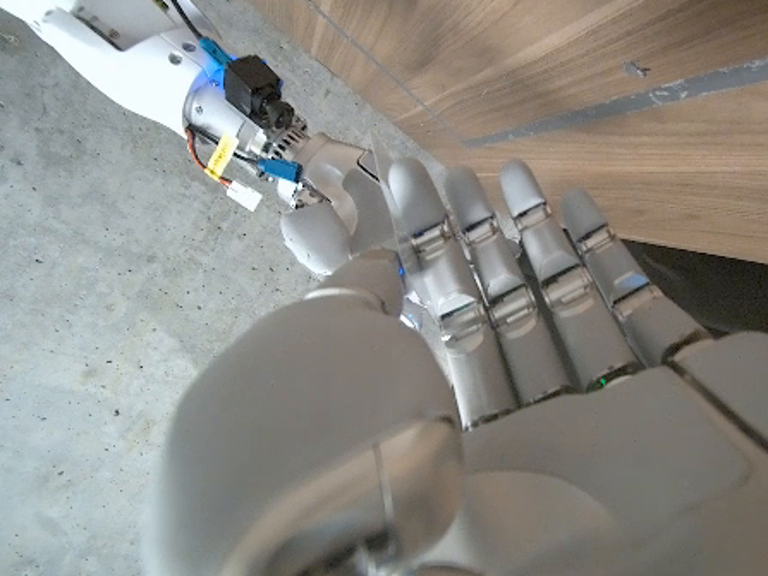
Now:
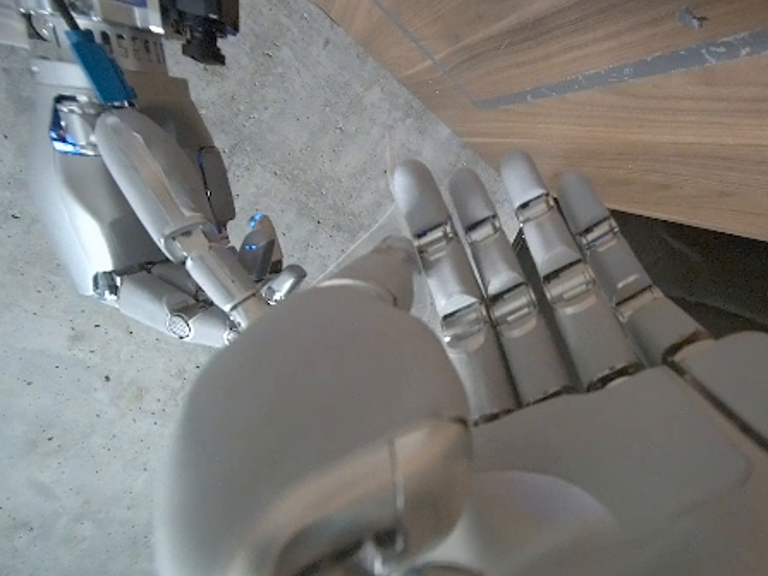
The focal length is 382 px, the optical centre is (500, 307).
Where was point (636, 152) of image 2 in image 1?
[609, 181]
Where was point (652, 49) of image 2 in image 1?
[608, 93]
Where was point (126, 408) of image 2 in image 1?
[133, 441]
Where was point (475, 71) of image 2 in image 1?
[461, 114]
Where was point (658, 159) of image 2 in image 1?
[629, 186]
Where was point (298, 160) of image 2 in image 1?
hidden
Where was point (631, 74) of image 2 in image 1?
[595, 115]
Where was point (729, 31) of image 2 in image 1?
[668, 79]
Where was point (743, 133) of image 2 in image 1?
[695, 162]
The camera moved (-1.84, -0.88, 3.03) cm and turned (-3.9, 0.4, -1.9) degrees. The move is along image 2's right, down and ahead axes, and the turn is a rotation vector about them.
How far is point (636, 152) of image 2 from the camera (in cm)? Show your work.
Same point in image 1: (609, 181)
Lens distortion: small, but non-square pixels can throw off triangulation
Depth ≈ 44.9 cm
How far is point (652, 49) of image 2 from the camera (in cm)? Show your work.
Same point in image 1: (608, 93)
Lens distortion: small, but non-square pixels can throw off triangulation
Depth ≈ 30.2 cm
